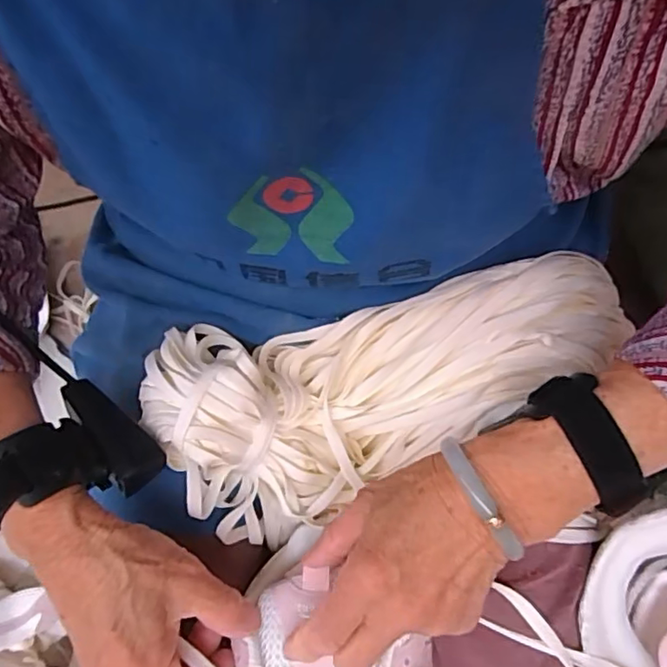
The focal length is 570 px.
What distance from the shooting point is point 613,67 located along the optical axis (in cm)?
21.7

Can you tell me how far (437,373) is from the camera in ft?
1.162

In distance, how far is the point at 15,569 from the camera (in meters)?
0.656

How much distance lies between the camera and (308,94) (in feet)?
0.734

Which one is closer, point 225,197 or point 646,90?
point 646,90

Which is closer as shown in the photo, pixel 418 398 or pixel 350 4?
pixel 350 4

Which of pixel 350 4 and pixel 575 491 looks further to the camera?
pixel 575 491

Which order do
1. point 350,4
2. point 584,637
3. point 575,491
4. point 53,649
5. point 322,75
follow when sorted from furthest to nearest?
point 53,649, point 584,637, point 575,491, point 322,75, point 350,4

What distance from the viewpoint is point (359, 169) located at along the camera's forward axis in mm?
259

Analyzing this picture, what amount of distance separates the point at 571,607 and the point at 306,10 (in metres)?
0.333

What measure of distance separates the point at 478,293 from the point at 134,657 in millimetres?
271

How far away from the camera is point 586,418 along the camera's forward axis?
0.259m

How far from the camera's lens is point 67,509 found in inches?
10.77

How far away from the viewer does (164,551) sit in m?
0.290

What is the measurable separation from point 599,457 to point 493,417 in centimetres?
8.9

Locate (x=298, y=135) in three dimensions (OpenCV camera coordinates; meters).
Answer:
(-0.015, -0.086, 0.244)

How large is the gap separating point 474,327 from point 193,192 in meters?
0.184

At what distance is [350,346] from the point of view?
37.0 centimetres

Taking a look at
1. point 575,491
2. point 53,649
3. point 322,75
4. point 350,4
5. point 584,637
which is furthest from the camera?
point 53,649

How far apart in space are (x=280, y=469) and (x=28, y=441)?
0.146 metres

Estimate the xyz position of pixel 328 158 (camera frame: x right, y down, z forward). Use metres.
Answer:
(-0.002, -0.079, 0.256)

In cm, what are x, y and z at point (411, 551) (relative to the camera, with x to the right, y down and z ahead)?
(3.6, 10.1, 26.1)

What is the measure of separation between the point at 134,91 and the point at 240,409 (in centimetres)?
18.8
